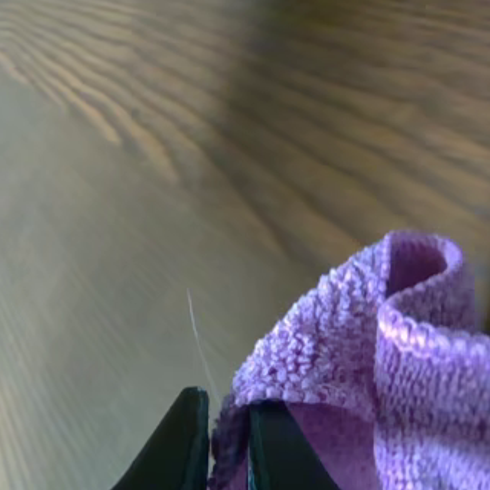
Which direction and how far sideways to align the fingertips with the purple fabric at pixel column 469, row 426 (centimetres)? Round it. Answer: 4 cm to the right to line up with the purple fabric at pixel column 469, row 426.
